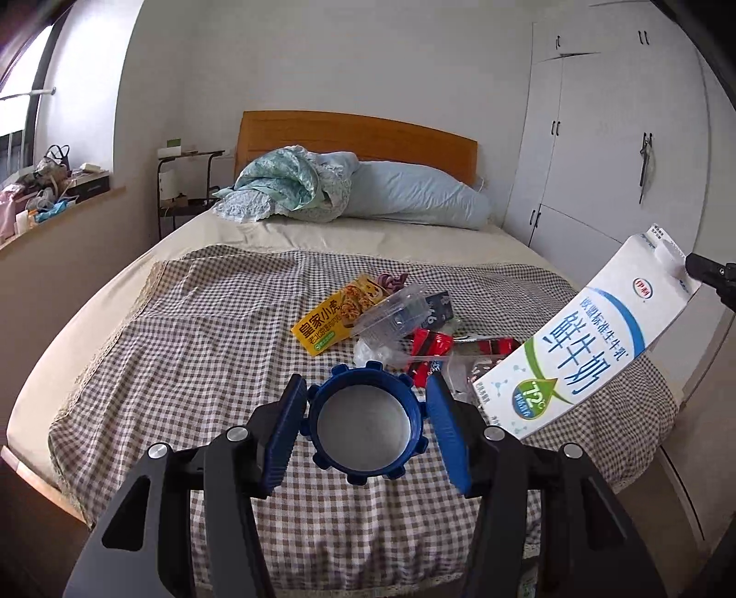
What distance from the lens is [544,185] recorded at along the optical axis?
1.68 m

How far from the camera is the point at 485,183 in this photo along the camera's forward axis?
2042 millimetres

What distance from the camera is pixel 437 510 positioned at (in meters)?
0.25

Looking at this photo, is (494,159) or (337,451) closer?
(337,451)

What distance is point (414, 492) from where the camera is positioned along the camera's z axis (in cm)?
26.6

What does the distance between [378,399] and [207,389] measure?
0.33m

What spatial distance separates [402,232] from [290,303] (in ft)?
2.65

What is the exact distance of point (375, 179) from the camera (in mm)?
1321

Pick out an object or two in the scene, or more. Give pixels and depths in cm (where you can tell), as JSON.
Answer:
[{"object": "yellow box", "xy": [331, 317], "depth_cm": 47.4}, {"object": "clear plastic tub", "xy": [395, 313]}, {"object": "crumpled quilt", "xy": [284, 184], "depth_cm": 107.4}, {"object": "carton", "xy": [579, 349]}, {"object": "bedside table", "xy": [184, 184], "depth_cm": 146.2}, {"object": "round blue toothed cap", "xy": [363, 433], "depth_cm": 11.5}]

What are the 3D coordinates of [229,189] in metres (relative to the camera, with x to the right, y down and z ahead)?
(-0.635, -0.563, 1.144)

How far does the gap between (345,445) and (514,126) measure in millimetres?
2665

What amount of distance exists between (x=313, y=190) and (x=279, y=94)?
121.6 cm

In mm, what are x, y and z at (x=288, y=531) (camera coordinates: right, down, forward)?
(-76, 223, 213)

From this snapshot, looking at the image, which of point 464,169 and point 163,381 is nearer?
point 163,381

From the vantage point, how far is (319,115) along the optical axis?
1.60 metres

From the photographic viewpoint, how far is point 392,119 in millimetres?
1716

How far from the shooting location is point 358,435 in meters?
0.11

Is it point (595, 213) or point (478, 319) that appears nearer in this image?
point (478, 319)
